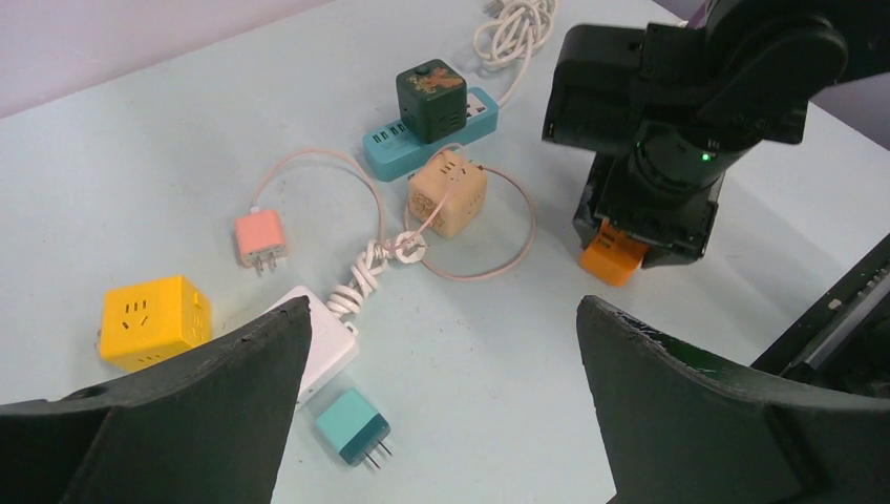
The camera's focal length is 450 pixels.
If I exchange the positions of the white power strip and the yellow block at x=155, y=317, which way does the white power strip travel in this photo, left or right?
left
If I put my fingers on the left side of the white power strip, from the camera's view, are they between the white power strip and the yellow block at x=155, y=317?
yes
To extend this photo's scene beyond the teal plug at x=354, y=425, continuing away from the gripper, should I add canvas on the left or right edge?
left
Calling sorted(objects, key=lambda o: o.y) on pixel coordinates with y pointing down, which is last, the yellow block at x=155, y=317 or the teal plug?
the teal plug
